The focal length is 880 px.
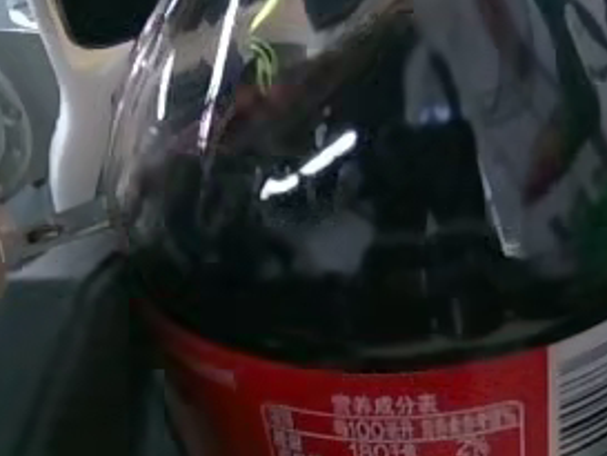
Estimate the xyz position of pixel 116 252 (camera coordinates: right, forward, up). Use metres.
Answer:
(-0.017, 0.082, -0.002)

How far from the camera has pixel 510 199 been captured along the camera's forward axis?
0.066 meters

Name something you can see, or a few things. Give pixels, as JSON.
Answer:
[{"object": "bottle", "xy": [412, 212]}]

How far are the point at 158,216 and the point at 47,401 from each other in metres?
0.018

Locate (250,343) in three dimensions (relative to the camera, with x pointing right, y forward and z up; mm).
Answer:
(-4, 71, -9)

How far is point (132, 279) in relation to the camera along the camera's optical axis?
82 millimetres

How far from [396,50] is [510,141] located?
0.45 inches

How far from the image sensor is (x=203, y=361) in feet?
0.247

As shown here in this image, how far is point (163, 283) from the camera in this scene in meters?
0.077

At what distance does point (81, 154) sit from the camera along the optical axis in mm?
155

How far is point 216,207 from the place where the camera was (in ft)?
0.235

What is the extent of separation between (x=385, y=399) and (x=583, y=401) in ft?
0.055

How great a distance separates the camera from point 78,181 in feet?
0.521

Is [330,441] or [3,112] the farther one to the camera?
[3,112]

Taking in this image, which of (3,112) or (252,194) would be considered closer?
(252,194)

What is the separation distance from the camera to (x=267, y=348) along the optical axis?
0.230 feet
